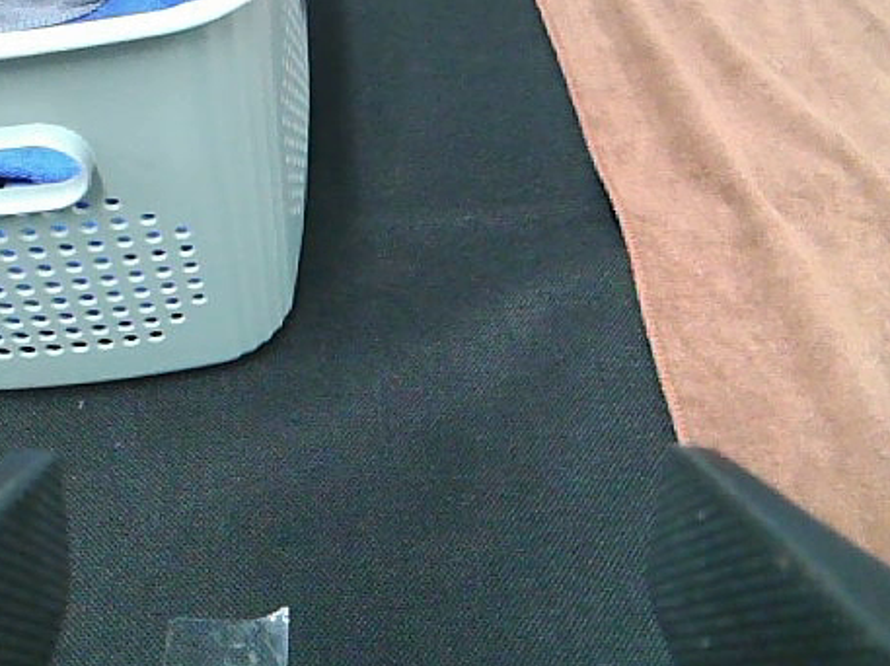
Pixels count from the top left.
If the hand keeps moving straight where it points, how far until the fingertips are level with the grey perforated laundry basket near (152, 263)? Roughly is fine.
~23 centimetres.
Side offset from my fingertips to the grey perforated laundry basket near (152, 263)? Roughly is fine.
7 centimetres left.
